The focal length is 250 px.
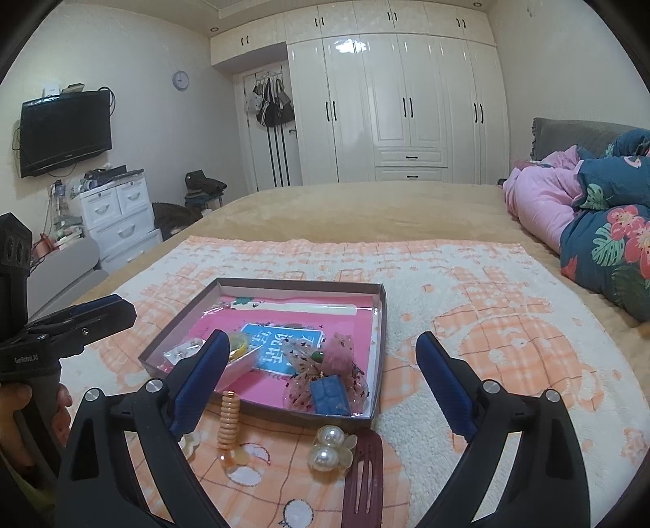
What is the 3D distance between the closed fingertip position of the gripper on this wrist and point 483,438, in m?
0.10

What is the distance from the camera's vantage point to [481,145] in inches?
79.26

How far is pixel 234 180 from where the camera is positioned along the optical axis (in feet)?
9.91

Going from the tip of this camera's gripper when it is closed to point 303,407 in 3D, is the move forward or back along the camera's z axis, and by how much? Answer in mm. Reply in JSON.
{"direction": "forward", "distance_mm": 88}

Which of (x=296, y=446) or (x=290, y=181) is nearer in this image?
(x=296, y=446)

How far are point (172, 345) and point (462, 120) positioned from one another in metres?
2.86

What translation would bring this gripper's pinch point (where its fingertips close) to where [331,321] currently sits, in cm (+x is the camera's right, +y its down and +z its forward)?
(1.2, 4.2, 23.2)

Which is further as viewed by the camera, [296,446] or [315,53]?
[315,53]

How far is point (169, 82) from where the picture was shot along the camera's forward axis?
1.59 m

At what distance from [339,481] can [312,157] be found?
2716 mm

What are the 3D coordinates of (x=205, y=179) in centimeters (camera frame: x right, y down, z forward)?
(-118.9, -89.3, 222.5)

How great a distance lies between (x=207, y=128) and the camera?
2334 millimetres

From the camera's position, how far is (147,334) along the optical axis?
34.2 cm

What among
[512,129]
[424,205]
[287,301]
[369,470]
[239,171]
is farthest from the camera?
[239,171]

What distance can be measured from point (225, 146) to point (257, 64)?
1.24 m

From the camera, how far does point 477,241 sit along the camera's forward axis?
0.57 metres

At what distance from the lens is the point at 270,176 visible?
3.22 metres

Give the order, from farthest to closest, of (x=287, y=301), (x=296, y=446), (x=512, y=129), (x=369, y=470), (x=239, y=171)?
(x=239, y=171), (x=512, y=129), (x=287, y=301), (x=296, y=446), (x=369, y=470)

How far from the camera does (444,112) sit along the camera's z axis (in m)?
1.97

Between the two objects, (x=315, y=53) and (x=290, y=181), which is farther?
(x=290, y=181)

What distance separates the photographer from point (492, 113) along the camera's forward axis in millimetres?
1805

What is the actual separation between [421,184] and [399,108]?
128.9cm

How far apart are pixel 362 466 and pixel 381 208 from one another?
0.88m

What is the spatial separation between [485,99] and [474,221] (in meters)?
2.25

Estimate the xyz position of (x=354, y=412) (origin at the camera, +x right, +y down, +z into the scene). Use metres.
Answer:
(0.030, 0.139, 0.208)

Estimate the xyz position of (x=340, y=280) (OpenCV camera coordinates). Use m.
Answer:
(0.032, 0.023, 0.451)

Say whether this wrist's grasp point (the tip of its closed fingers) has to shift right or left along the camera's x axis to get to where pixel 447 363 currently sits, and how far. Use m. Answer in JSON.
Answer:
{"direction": "right", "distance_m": 0.047}
